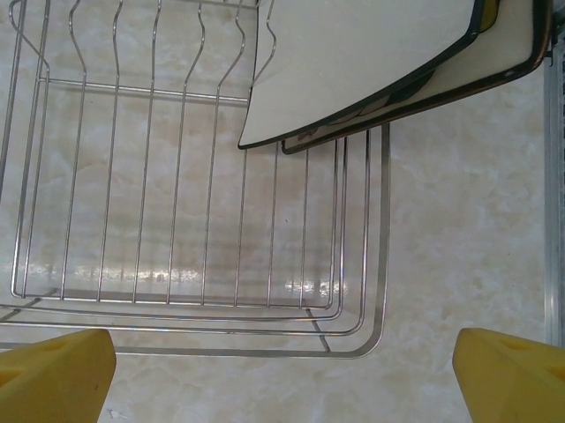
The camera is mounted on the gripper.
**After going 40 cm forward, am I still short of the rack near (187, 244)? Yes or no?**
No.

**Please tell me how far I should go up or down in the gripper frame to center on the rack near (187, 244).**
Down 10.0 cm.

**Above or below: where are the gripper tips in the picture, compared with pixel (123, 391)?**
Above.

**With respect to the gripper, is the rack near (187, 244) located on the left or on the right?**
Left.

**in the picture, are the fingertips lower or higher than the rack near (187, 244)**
Lower.

